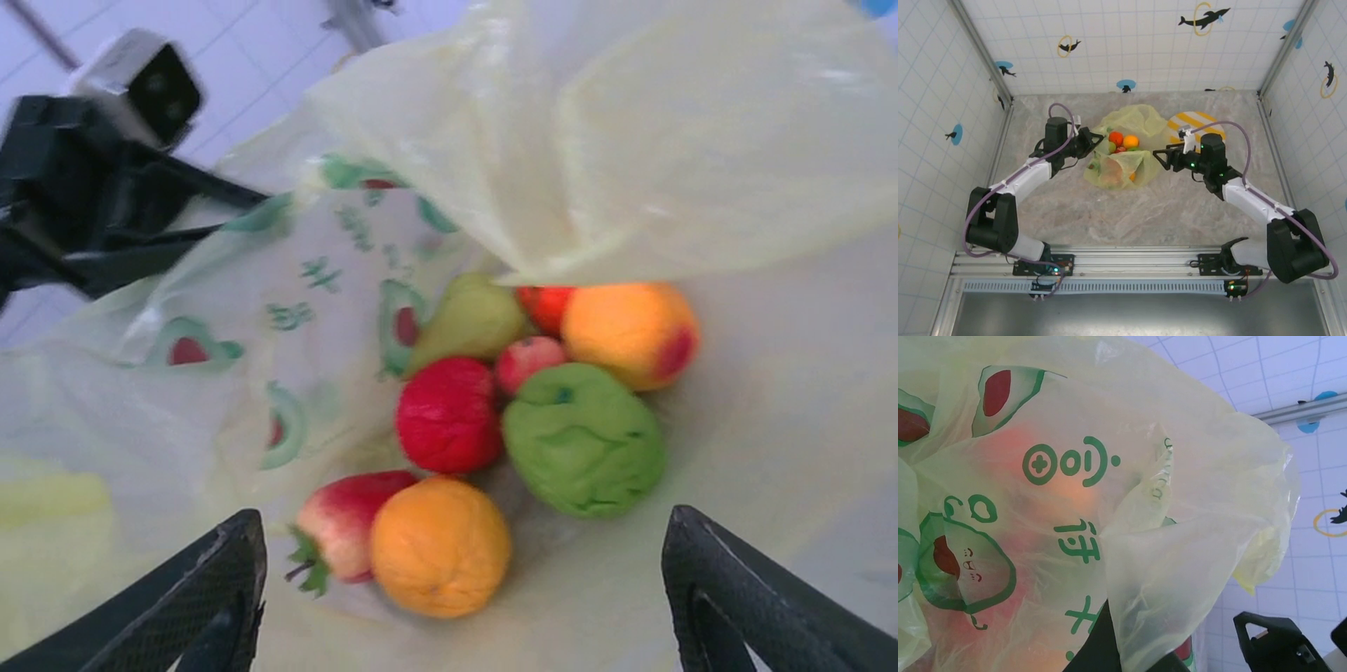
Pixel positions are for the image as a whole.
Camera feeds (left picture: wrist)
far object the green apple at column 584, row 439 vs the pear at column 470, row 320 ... pear
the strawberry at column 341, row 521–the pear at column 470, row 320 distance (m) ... 0.133
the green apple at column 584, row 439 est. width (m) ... 0.077
